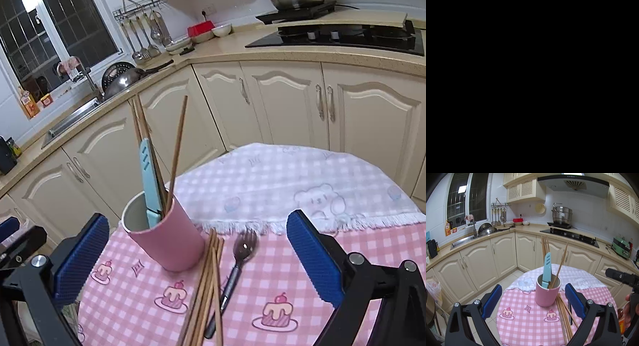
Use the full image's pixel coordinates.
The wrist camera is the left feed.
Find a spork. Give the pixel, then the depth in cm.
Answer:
(235, 274), 27.8 cm

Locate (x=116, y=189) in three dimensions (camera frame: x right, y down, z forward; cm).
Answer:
(-54.3, 10.2, 118.7)

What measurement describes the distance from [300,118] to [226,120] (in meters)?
0.560

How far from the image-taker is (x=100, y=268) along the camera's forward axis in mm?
354

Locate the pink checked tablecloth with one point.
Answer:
(268, 342)

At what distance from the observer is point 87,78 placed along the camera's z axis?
1205 mm

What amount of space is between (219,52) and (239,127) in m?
0.441

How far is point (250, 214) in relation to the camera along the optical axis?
1.135 feet

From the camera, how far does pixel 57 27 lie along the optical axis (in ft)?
3.494

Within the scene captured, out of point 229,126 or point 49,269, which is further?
point 229,126

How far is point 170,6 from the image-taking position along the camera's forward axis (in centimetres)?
142.2

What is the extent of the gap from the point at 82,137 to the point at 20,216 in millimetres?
581

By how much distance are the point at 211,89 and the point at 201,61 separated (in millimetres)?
183

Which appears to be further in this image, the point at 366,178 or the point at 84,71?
the point at 84,71

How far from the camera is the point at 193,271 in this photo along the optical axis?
0.306 meters

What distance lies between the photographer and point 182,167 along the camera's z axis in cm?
141.0

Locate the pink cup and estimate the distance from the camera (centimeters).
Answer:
(165, 234), 26.0 centimeters

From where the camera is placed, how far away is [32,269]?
57mm

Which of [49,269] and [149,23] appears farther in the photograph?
[149,23]

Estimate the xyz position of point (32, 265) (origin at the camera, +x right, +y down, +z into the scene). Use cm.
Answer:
(-6.7, 3.8, 5.9)

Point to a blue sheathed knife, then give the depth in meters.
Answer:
[149,180], 0.291 meters
